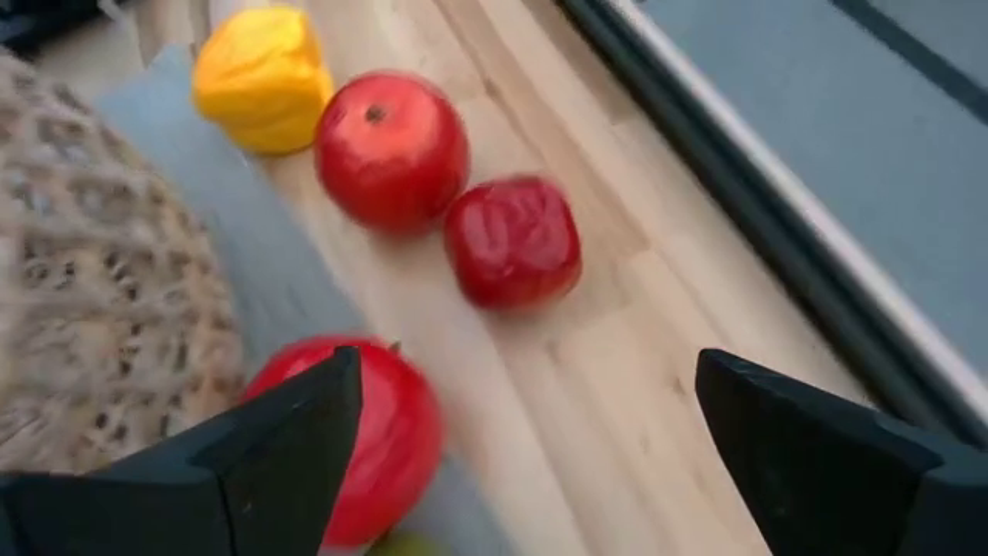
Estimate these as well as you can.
I'm about to grab the red pepper seen at (513, 240). How wide is it? Measure in millimeters. A rough figure will do.
56 millimetres
Ranking the lemon seen at (264, 77) and the red apple seen at (391, 150) by distance from the camera, which comes out farther?
the lemon
